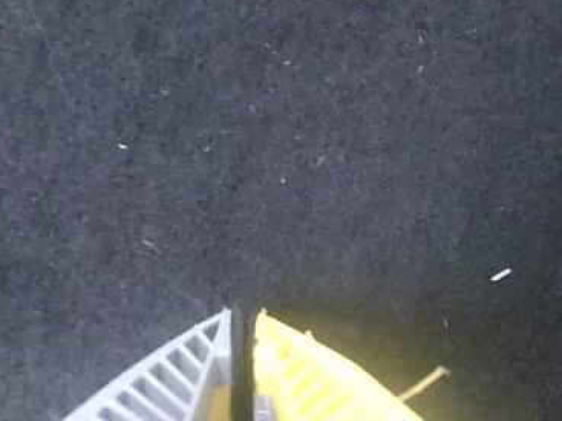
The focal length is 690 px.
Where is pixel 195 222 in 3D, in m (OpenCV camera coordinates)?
(-0.017, 0.002, 0.137)

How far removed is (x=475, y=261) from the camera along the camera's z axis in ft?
0.455

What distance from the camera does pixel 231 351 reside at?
124 mm

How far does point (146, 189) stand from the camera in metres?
0.138

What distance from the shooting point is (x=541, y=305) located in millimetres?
138

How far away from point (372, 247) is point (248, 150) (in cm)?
3.1

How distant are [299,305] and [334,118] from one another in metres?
0.038

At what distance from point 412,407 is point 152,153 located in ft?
0.235

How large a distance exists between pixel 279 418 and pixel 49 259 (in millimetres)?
59

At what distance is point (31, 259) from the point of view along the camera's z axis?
5.36 inches

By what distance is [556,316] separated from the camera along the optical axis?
138 mm

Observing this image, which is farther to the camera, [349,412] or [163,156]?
[163,156]

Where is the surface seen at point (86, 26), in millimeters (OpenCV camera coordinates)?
(-38, -36, 140)

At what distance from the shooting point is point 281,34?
0.465 feet

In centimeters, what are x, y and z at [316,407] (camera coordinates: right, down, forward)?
(0.5, 2.9, 10.1)

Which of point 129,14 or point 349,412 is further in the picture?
point 129,14

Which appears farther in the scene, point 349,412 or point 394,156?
point 394,156

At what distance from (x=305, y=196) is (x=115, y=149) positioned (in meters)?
0.038

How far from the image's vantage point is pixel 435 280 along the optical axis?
13.8 centimetres

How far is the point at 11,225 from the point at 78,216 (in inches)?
0.50

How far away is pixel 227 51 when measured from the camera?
14.1 centimetres
